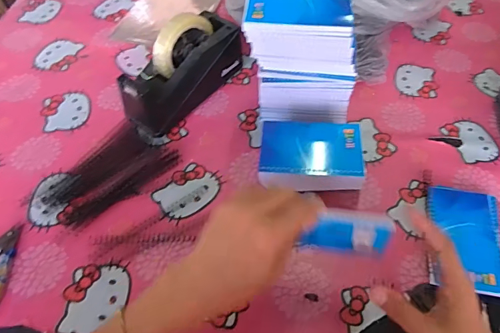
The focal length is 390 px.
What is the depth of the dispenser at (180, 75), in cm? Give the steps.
Edges: (126, 119), (234, 23)
Physical size ≈ 22.0 cm
Apparent size = √((234 − 126)² + (119 − 23)²) = 144 px
Distance = focal length × physical size / apparent size = 390 × 22.0 / 144 = 59.6 cm
